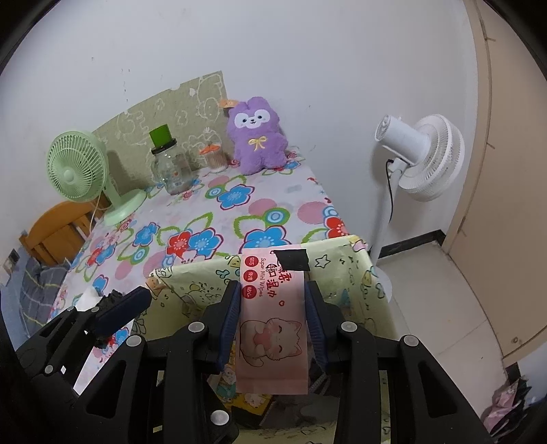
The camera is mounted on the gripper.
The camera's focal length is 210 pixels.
Which one's further back, the spot at pixel (x=227, y=245) or the spot at pixel (x=364, y=292)?

the spot at pixel (x=227, y=245)

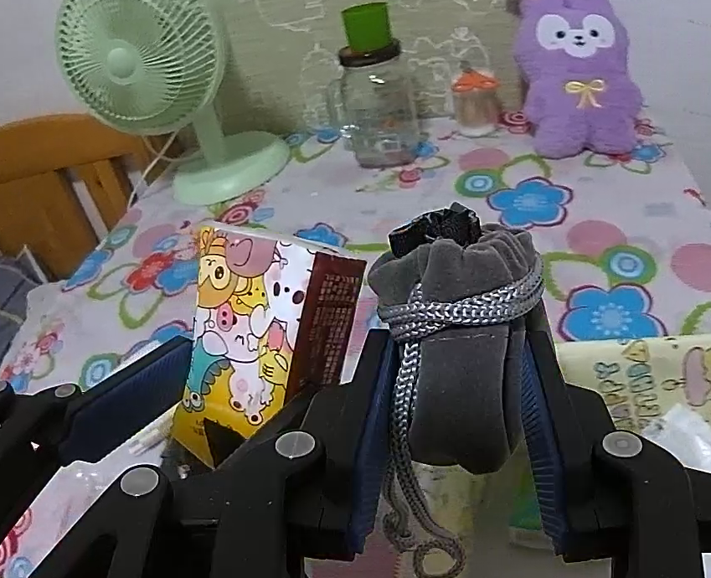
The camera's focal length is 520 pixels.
Which one's further back, the spot at pixel (x=706, y=186) or the spot at pixel (x=352, y=524)?

the spot at pixel (x=706, y=186)

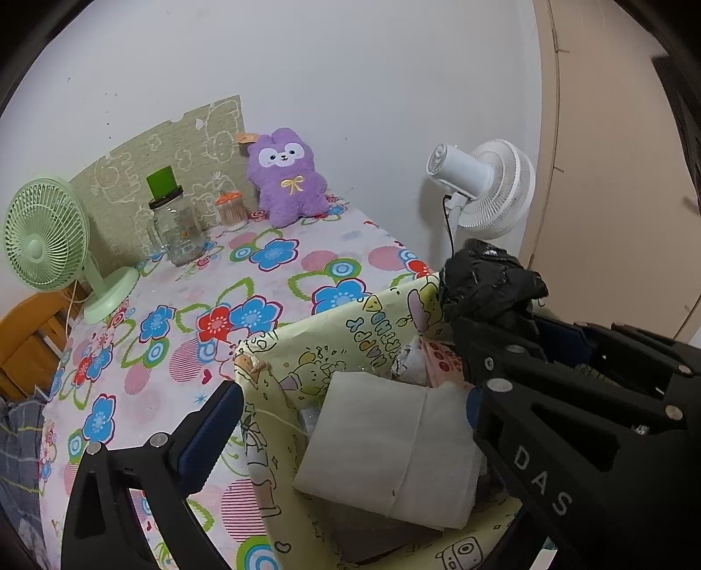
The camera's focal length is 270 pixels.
Which one's further back, the spot at pixel (x=125, y=279) or the spot at pixel (x=377, y=378)?

the spot at pixel (x=125, y=279)

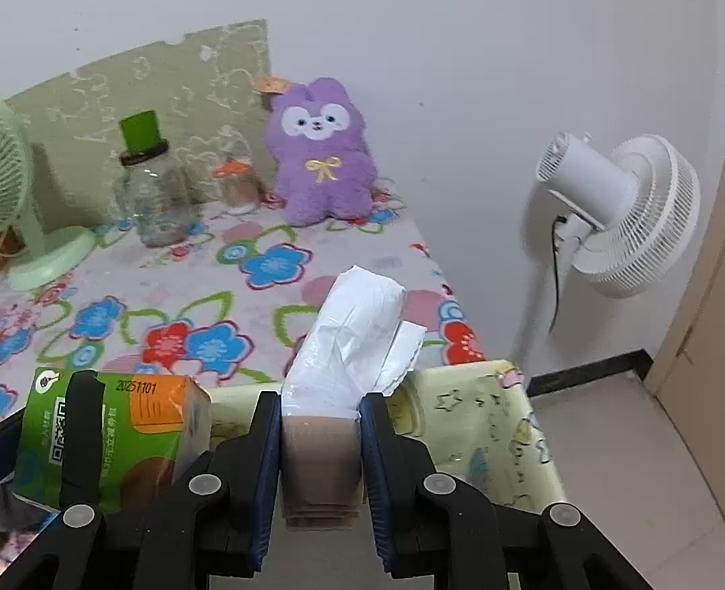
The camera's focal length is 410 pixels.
Which one's further back, the spot at pixel (x=176, y=386) or the spot at pixel (x=311, y=74)?

the spot at pixel (x=311, y=74)

